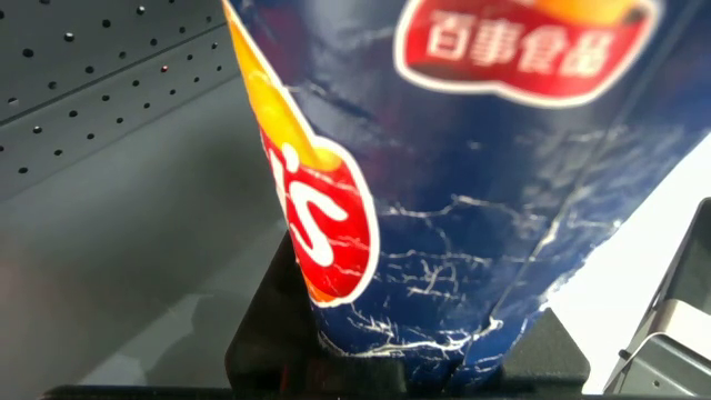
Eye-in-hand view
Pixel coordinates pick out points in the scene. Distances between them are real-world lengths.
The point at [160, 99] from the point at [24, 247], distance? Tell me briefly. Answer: Best guess: 14.9 centimetres.
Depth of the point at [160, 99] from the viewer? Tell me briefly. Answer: About 31.4 centimetres.
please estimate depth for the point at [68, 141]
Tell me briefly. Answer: Estimated at 27.6 centimetres.
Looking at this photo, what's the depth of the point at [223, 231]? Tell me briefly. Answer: It's about 28.1 centimetres away.
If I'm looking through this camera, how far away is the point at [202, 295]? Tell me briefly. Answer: Close to 25.4 centimetres.
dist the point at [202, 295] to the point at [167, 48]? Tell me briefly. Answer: It's about 19.8 centimetres.
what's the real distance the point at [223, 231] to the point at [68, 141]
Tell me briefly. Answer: I'd say 13.7 centimetres.
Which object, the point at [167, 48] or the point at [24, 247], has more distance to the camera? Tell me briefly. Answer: It would be the point at [167, 48].
